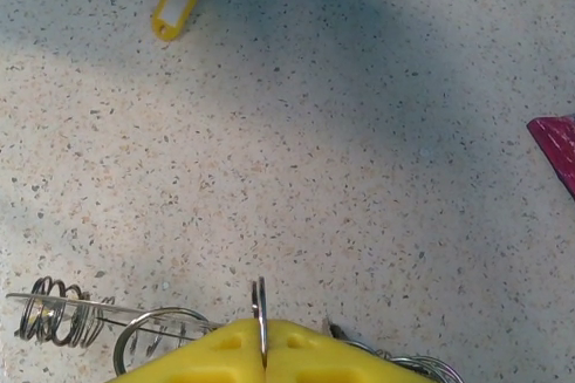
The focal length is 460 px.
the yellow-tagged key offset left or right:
6 cm left
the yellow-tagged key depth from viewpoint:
30 cm
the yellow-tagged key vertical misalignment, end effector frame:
4 cm up
